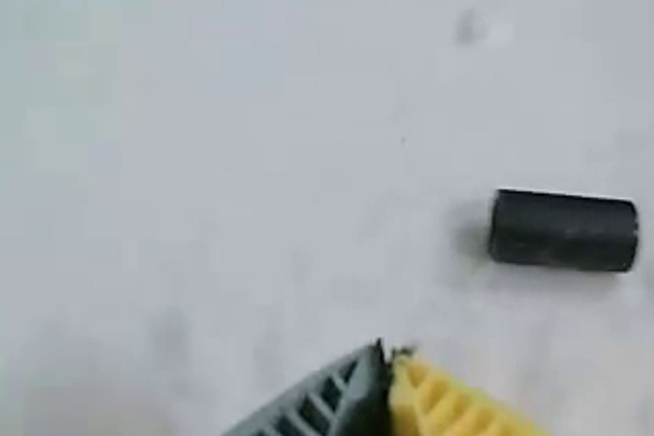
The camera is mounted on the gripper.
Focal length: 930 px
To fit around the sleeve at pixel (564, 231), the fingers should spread 2 centimetres.
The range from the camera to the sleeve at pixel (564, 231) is 23 centimetres.
